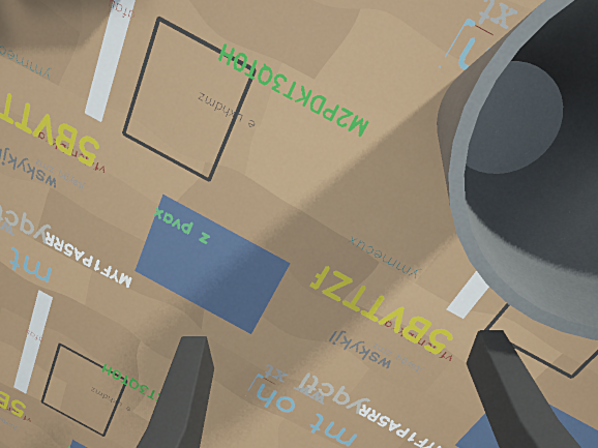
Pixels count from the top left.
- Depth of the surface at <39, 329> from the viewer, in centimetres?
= 27.2
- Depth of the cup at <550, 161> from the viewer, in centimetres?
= 16.7
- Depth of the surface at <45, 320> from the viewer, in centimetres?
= 26.8
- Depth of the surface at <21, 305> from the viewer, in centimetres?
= 26.8
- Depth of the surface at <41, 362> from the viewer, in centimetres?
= 28.2
